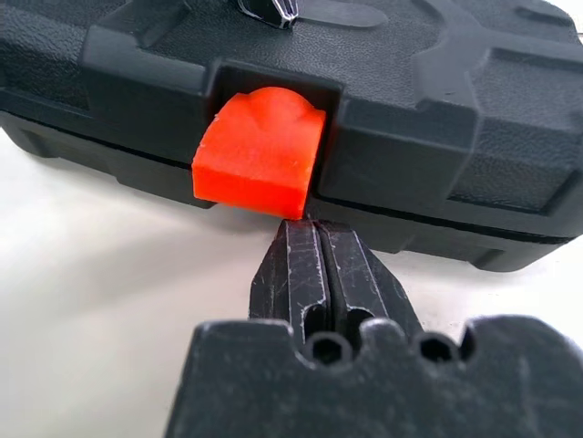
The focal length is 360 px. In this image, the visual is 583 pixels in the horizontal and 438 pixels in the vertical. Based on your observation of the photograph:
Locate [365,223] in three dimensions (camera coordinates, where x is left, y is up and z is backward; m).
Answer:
(-0.026, -0.001, -0.118)

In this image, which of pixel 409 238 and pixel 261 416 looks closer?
pixel 261 416

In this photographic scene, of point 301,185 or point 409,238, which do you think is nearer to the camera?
point 301,185

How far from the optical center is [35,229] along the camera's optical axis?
0.423 feet

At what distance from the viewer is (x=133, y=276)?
0.399ft

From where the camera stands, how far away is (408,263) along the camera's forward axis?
13.2 centimetres

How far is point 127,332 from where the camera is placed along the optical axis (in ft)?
0.36

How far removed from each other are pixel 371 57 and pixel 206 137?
61 mm

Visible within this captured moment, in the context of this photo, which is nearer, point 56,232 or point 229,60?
point 229,60

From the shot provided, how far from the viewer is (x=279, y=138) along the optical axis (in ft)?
0.28

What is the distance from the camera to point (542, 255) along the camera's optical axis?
0.12 metres

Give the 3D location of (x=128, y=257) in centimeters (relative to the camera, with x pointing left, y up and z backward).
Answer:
(5.6, -1.4, -12.6)

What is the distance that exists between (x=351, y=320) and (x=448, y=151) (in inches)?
2.22

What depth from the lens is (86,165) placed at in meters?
0.15

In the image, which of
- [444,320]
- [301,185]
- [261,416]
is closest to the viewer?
[261,416]

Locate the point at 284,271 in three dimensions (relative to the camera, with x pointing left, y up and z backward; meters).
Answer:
(0.001, -0.010, -0.071)

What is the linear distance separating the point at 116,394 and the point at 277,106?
0.304 ft

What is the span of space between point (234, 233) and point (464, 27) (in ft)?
0.39

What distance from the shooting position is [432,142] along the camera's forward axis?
9.3 cm

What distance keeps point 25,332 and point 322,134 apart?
107mm

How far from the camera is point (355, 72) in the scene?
10.3 cm

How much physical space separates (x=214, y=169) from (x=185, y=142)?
0.03 meters

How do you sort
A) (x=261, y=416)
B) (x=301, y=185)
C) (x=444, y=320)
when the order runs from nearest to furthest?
(x=261, y=416) < (x=301, y=185) < (x=444, y=320)
